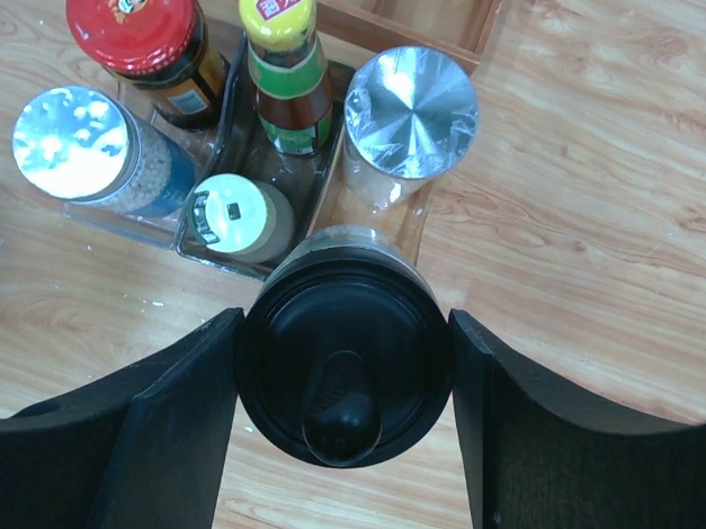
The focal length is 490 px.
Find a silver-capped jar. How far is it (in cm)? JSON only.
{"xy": [94, 154], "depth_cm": 23.8}
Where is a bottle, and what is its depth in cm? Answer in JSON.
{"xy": [292, 90], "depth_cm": 25.8}
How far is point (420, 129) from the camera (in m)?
0.245
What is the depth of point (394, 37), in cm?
36.3
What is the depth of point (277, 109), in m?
0.281
